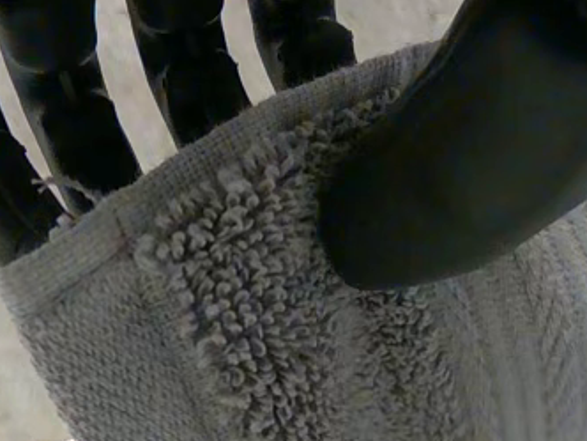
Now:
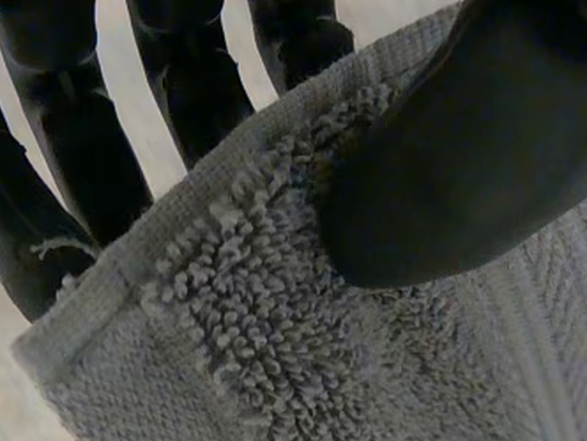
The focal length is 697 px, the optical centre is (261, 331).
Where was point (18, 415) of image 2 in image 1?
out of view
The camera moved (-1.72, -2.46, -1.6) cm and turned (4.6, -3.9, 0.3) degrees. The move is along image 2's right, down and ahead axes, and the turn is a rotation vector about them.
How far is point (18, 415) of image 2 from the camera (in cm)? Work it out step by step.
In image 1: out of view, so can't triangulate
Depth ≈ 69.3 cm
